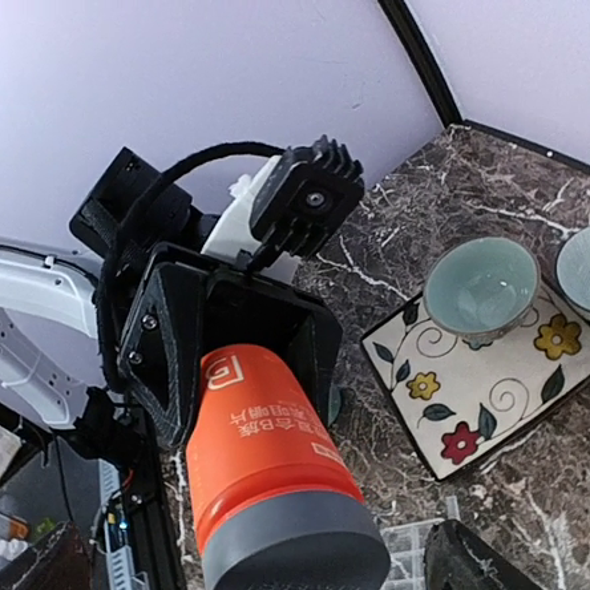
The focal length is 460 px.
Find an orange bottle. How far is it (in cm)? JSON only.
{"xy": [293, 550], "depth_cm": 9.8}
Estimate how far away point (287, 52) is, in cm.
61.5
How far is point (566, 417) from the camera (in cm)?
33.6
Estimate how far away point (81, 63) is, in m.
0.538
